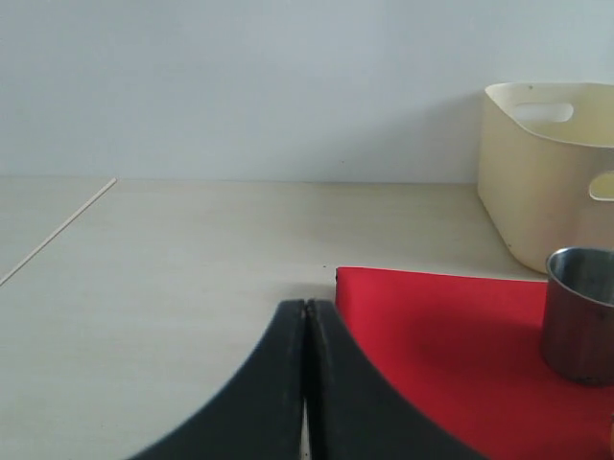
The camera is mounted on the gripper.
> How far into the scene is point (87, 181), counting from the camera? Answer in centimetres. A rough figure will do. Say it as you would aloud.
Seventy-three centimetres
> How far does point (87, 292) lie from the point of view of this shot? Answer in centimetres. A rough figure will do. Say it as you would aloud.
Forty-eight centimetres
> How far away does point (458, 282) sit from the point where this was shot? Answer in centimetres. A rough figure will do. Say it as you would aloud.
Forty-six centimetres
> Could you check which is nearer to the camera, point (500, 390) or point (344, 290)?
Point (500, 390)
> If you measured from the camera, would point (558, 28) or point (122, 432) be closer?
Point (122, 432)
